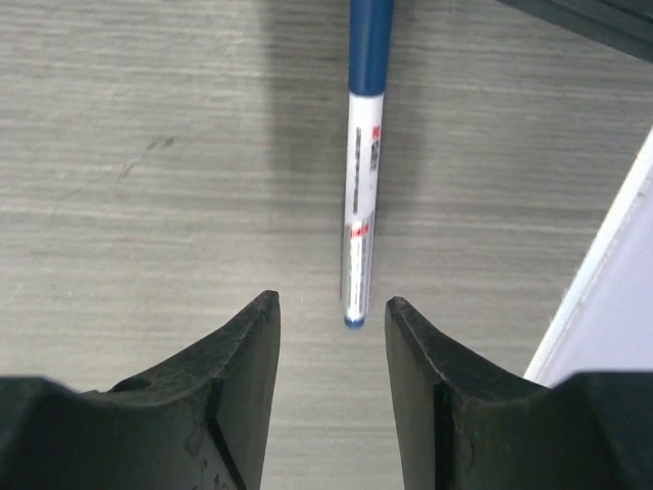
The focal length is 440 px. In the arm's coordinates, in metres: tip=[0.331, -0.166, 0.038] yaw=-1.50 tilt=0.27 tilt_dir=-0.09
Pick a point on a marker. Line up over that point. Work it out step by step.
Marker: pixel (362, 214)
Going straight down, the gripper lands at: (328, 253)
Error right in the picture: about 0.013 m
Error up in the picture: about 0.023 m
Picture right, in the arm's axes = (cos(yaw), sin(yaw)) = (cos(-1.50), sin(-1.50)) = (0.071, -0.997)
Picture up, in the arm's axes = (-sin(yaw), cos(yaw)) = (0.997, 0.071)
Move = error right * picture right + error up * picture up = 0.013 * (0.071, -0.997) + 0.023 * (0.997, 0.071) = (0.024, -0.011) m
Goal = tip + move = (0.331, -0.166) + (0.024, -0.011) = (0.355, -0.177) m
Length of the move = sqrt(0.024^2 + (-0.011)^2) = 0.026 m
Lined up before moving (within 0.02 m)? 0.026 >= 0.02, so no
